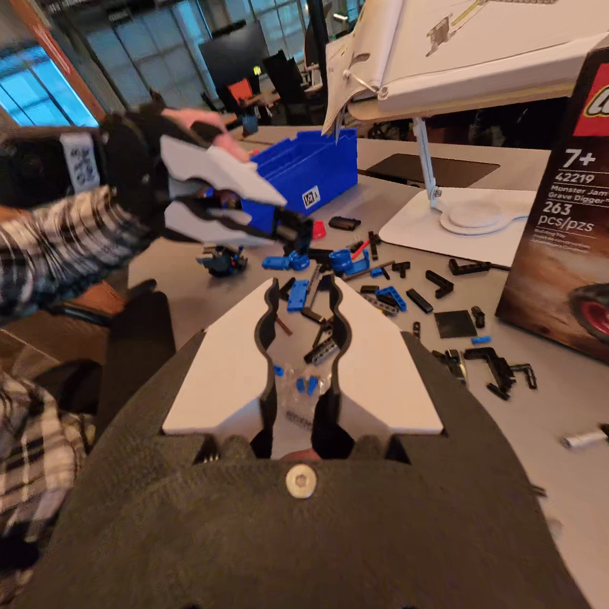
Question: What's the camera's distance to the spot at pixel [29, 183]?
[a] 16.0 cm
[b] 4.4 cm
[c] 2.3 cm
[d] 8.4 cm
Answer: a

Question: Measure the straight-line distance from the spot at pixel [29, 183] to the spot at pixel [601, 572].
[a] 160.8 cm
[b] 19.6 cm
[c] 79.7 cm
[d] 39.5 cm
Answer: d

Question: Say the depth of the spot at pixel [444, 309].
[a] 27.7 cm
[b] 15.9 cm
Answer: a

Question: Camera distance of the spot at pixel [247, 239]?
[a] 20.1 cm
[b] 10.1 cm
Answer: a

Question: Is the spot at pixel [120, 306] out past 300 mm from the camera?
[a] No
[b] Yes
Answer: b

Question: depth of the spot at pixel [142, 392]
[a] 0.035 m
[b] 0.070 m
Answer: b

